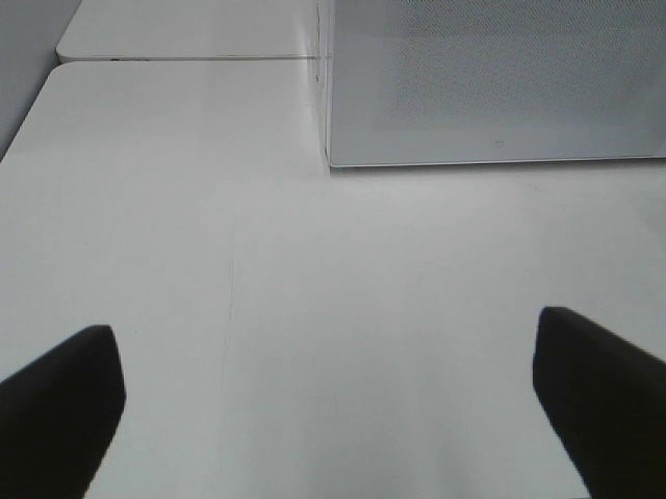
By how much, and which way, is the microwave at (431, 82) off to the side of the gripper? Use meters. 0.10 m right
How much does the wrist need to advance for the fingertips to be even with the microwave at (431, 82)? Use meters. 0.37 m
